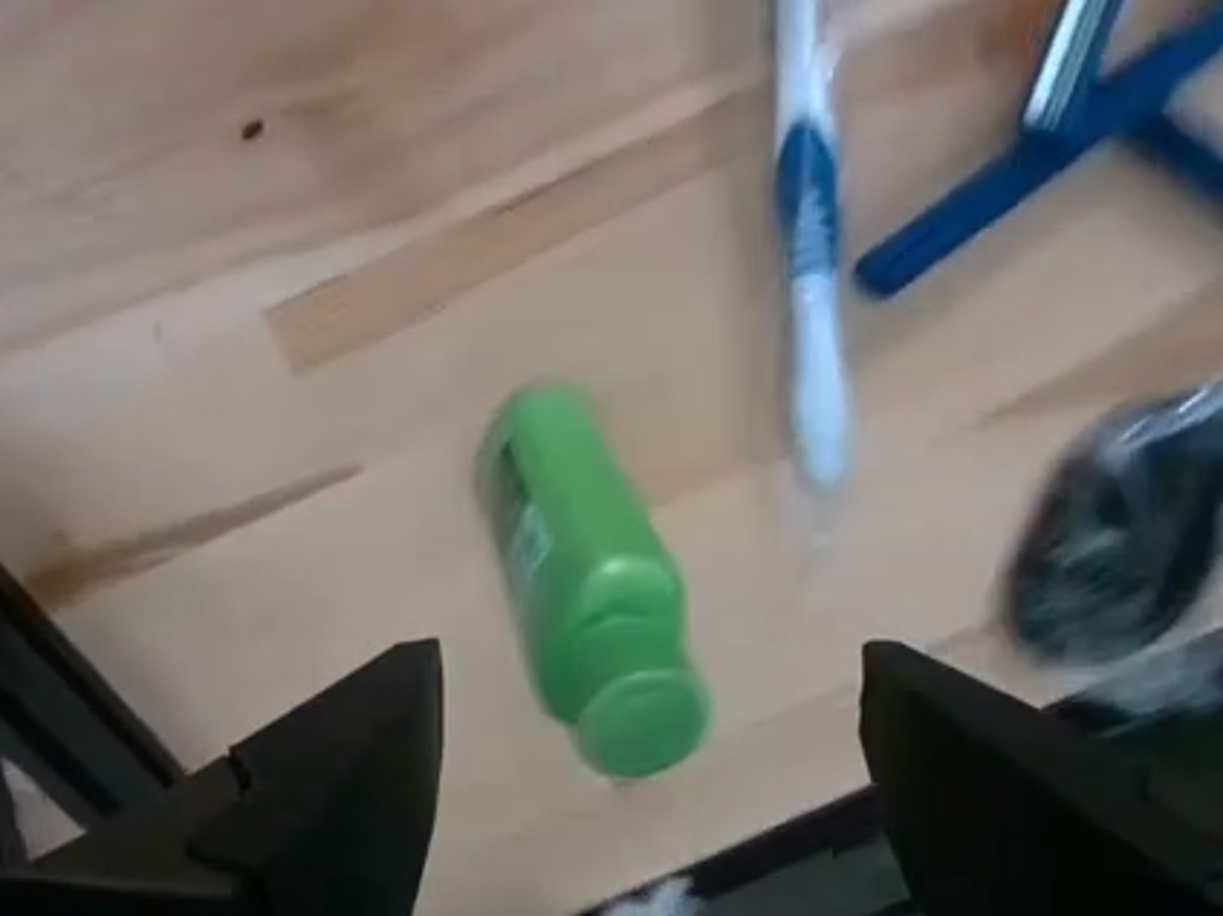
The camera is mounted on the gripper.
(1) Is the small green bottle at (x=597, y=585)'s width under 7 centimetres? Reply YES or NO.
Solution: YES
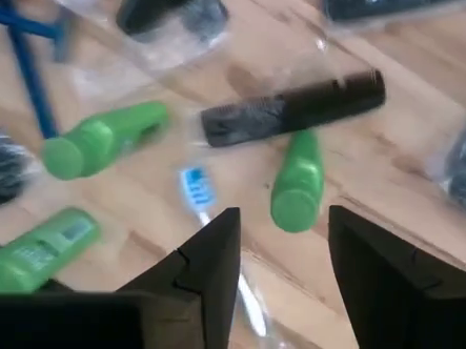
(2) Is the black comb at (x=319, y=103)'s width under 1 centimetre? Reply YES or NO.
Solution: NO
